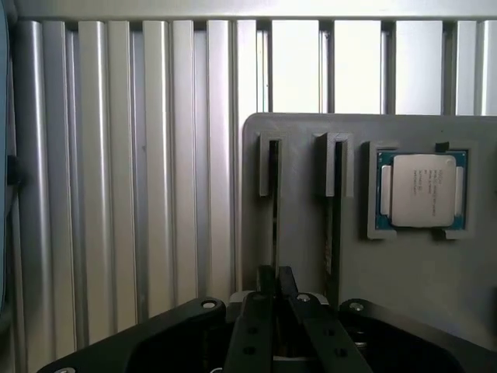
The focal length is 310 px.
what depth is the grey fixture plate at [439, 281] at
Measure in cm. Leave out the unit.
19.0
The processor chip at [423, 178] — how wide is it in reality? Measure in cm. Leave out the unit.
3.7
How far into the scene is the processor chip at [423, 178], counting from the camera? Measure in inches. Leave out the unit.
6.8
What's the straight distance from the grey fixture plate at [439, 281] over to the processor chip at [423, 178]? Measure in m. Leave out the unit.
0.070
